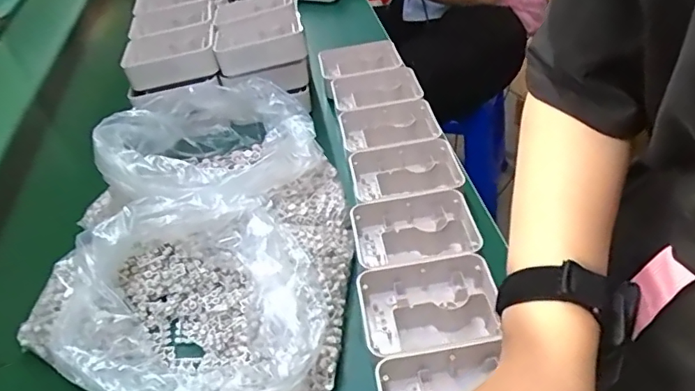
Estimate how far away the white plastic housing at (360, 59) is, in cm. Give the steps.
Endpoints: (319, 66), (398, 52)
Real size ≈ 12.8 cm
Size in pixels = √((398 − 319)² + (66 − 52)²) = 80 px
Focal length ≈ 520 px
Distance = focal length × real size ÷ size in pixels = 520 × 12.8 ÷ 80 = 83.2 cm
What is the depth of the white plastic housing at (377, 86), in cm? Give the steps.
Endpoints: (333, 98), (419, 82)
Real size ≈ 13.1 cm
Size in pixels = √((419 − 333)² + (98 − 82)²) = 87 px
Distance = focal length × real size ÷ size in pixels = 520 × 13.1 ÷ 87 = 78.3 cm
